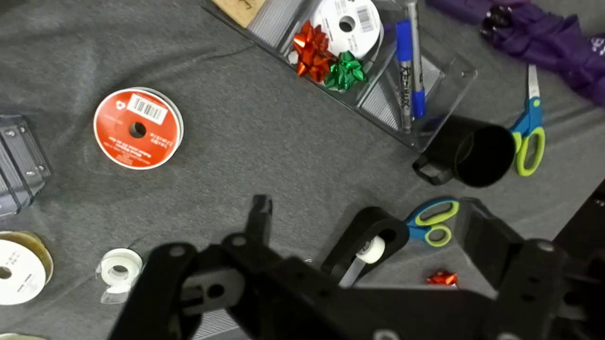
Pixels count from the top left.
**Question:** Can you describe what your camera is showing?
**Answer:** A grey cloth surface is seen from above with ribbon spools, tape, scissors, a black mug, shiny bows, a clear plastic tray holding pens and other items, and some folded purple fabric at the top right.

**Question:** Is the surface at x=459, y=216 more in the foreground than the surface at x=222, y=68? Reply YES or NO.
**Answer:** YES

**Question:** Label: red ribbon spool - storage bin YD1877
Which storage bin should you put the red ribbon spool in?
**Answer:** Storage bin YD1877

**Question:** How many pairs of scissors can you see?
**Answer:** I can see two pairs of scissors.

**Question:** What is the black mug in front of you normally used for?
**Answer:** It is normally used for holding drinks such as coffee or tea.

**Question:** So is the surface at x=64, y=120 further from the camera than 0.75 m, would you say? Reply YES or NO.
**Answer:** NO

